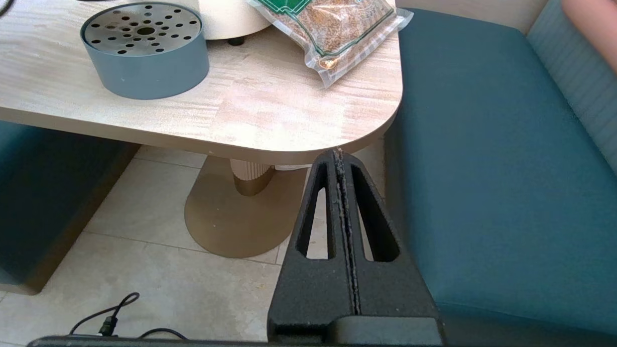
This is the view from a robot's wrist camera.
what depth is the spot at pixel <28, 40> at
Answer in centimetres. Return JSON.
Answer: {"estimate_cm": 39.6}
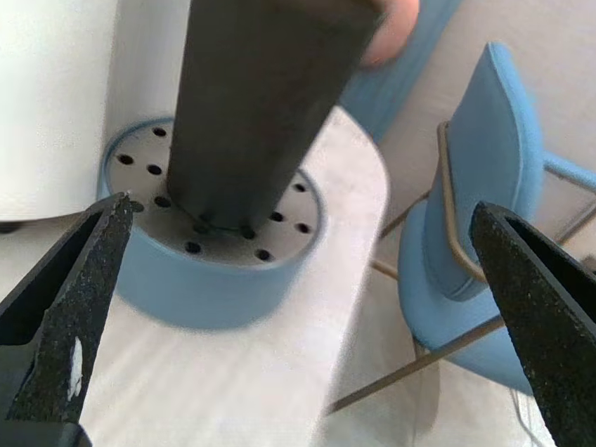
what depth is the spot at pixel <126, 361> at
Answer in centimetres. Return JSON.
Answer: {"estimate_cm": 20.9}
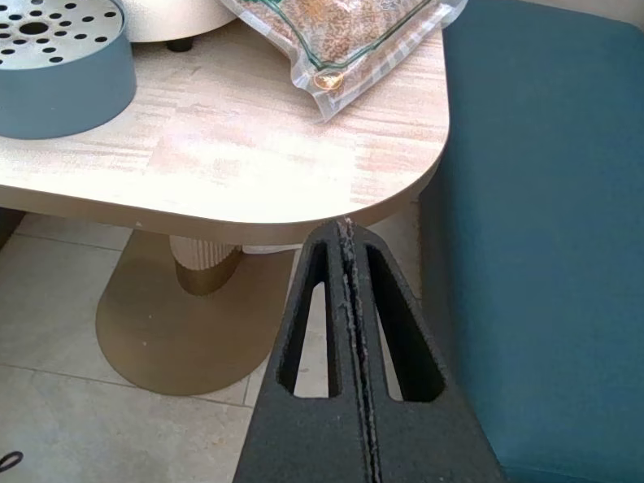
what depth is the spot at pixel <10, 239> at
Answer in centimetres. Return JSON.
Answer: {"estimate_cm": 115.0}
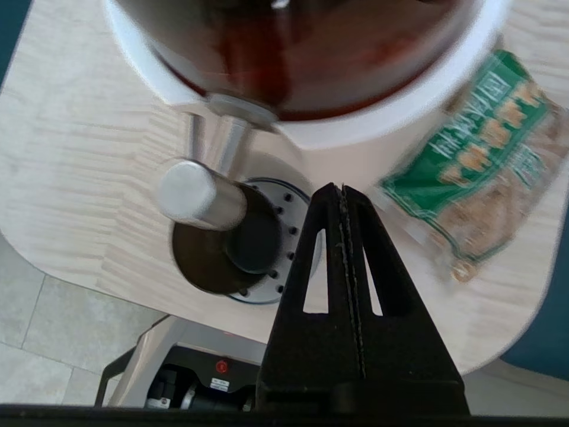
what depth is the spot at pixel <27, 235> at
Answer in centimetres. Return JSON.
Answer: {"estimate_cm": 44.0}
